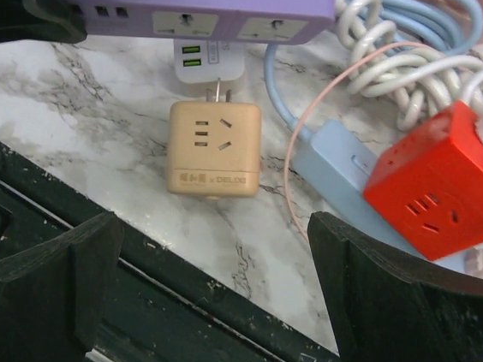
Were the red cube socket at 433,185 swapped with the beige cube plug adapter at 214,142, would the red cube socket at 433,185 move toward the left side of the frame? yes
Does hugging the right side of the frame give less or more clearance from the red cube socket at 433,185 than hugging the left side? less
